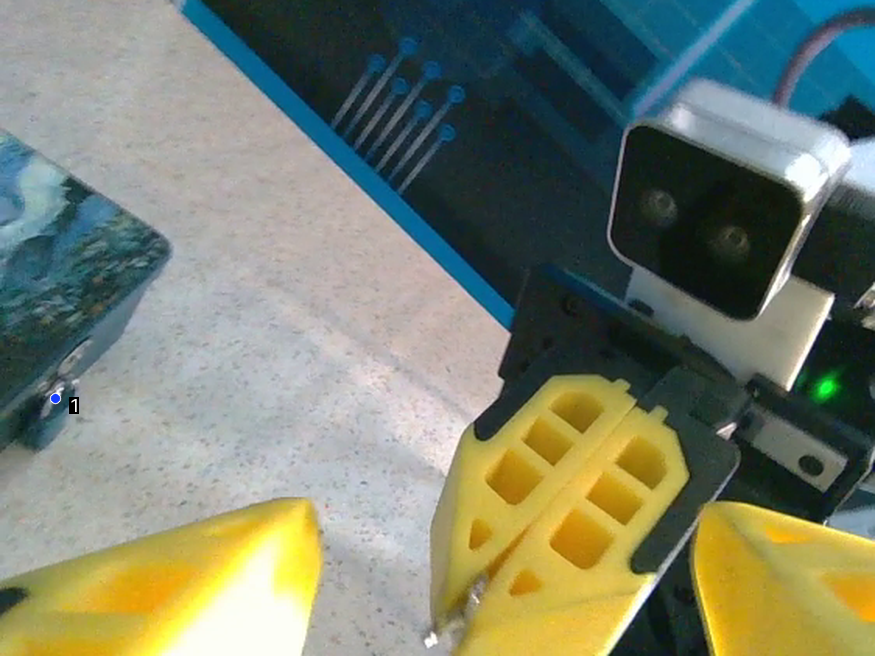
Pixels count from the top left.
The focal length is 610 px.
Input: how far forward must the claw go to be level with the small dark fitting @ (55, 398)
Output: It's 15.6 cm.
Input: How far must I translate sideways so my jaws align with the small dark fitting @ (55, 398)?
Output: It comes to 20.8 cm to the left.
